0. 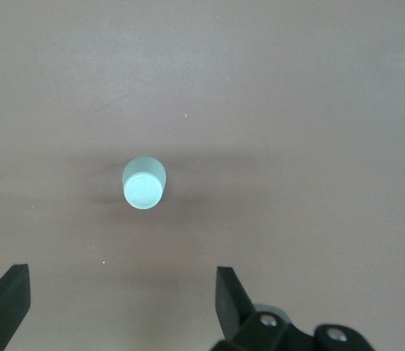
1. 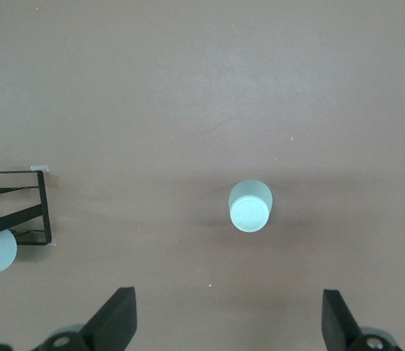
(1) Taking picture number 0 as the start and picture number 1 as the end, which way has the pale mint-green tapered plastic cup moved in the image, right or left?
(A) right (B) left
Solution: A
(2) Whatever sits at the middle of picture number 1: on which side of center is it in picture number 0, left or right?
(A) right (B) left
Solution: B
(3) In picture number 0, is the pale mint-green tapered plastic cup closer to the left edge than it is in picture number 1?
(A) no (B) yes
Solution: B
